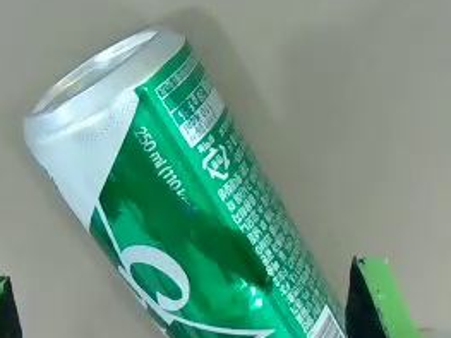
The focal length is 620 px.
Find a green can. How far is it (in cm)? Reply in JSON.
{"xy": [196, 235], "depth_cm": 15.7}
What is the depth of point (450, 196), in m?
0.195
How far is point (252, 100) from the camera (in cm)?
19.6
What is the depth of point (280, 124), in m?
0.197
